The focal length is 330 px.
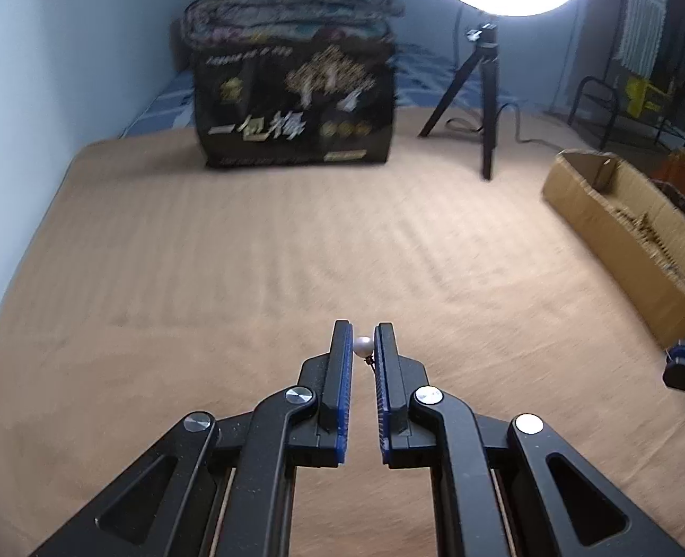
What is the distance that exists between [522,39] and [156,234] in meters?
2.087

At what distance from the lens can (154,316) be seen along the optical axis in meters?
0.222

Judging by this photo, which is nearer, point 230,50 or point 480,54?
point 230,50

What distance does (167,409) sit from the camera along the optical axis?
17.7 centimetres

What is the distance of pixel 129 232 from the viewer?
11.10 inches

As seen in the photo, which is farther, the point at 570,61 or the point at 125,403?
the point at 570,61

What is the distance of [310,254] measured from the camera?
273mm

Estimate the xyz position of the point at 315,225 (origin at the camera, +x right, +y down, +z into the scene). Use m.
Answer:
(-0.025, -0.049, 0.298)

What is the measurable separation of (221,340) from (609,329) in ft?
1.046

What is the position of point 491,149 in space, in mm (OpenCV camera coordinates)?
(192, -164, 366)

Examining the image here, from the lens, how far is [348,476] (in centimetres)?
16.0

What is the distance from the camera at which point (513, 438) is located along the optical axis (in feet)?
0.205

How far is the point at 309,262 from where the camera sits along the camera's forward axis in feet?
0.874

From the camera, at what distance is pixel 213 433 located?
68 millimetres

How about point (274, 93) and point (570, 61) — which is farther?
point (570, 61)

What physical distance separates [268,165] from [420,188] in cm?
18.2

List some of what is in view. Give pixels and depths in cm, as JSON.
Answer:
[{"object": "black bag", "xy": [293, 113], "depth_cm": 33.3}, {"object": "bed", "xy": [253, 259], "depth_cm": 26.6}]

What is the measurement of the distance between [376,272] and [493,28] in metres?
0.337
